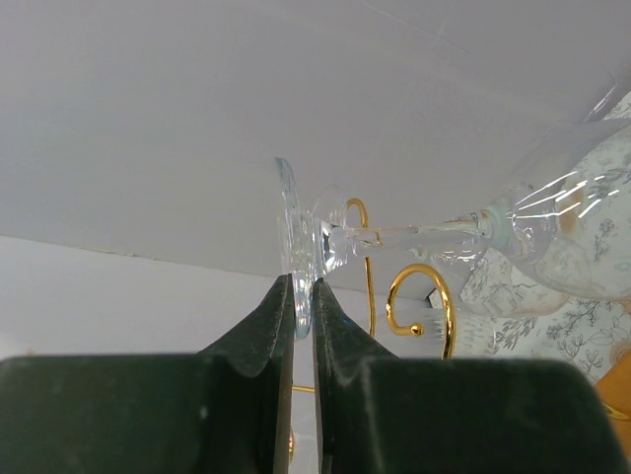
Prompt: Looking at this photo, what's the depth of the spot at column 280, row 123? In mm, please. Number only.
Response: 455

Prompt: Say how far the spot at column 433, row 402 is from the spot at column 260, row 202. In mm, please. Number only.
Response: 513

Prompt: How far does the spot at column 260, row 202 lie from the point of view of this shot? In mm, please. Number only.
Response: 535

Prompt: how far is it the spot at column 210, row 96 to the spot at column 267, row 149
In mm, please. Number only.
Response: 91

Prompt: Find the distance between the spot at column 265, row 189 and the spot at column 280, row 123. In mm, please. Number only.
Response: 97

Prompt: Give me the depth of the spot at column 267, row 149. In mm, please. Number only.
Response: 478

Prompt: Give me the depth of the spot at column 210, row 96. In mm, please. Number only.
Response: 426

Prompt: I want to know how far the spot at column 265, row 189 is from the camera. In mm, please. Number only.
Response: 520

